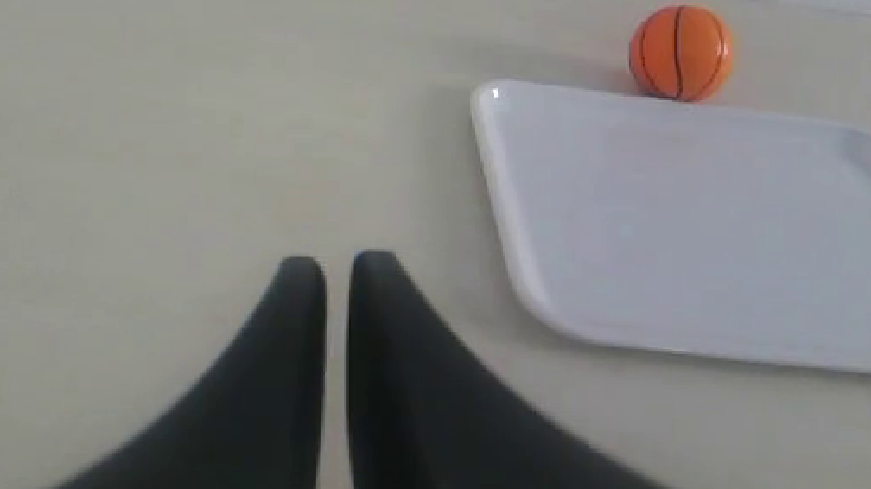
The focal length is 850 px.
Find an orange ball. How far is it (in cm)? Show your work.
Position in the image: (680, 52)
Endpoints: (681, 6), (681, 99)
Apparent span = 99 − 6 = 93 px
True span ≈ 5.6 cm
Distance = focal length × true span ÷ apparent span = 850 × 5.6 ÷ 93 = 51.2 cm
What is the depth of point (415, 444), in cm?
6.9
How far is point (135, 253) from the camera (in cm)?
36.4
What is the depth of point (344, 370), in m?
0.116
